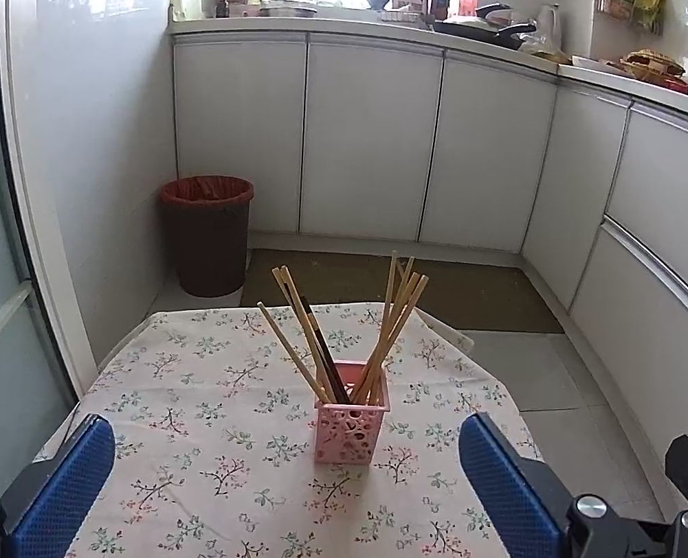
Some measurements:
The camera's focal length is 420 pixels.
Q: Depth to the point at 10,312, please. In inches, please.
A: 13.9 in
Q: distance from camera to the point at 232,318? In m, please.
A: 0.666 m
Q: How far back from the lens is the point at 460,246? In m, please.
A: 1.460 m
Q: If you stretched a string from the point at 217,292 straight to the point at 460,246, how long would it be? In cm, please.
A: 84.0 cm
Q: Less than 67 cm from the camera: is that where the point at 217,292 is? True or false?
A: False
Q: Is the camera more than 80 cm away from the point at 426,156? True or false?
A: True
